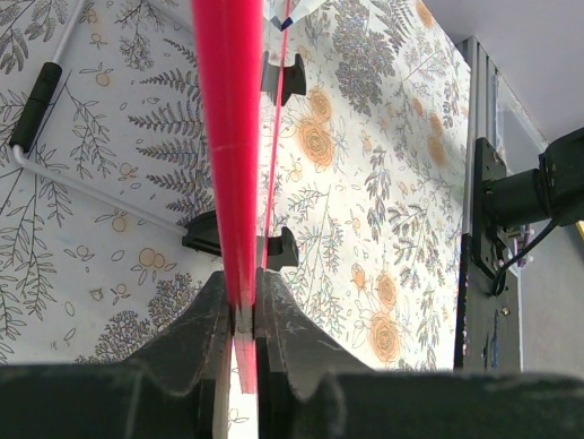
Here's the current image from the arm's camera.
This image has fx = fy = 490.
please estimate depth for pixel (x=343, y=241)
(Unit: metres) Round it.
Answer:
0.40 metres.
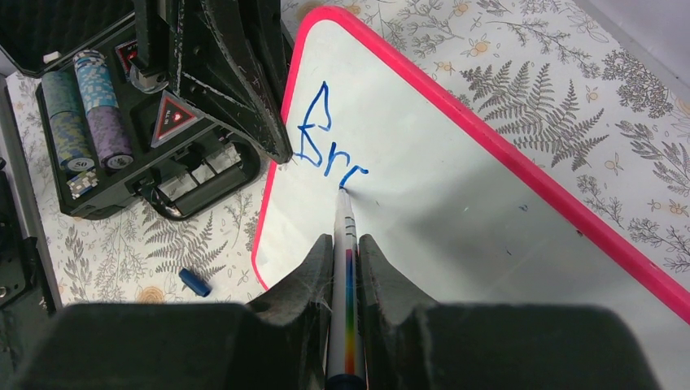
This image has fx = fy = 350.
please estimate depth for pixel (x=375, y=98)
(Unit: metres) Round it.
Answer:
0.16 metres.
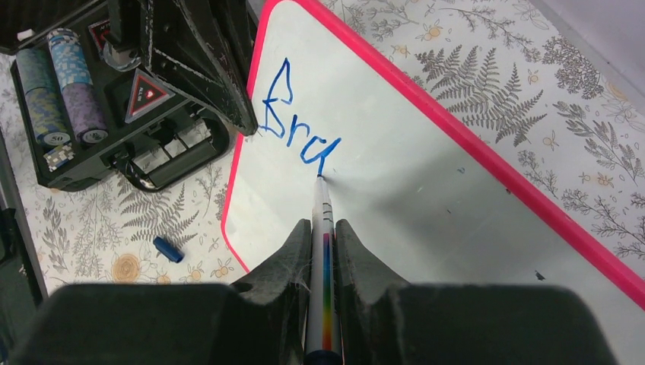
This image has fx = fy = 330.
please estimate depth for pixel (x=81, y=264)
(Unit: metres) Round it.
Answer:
0.42 metres.
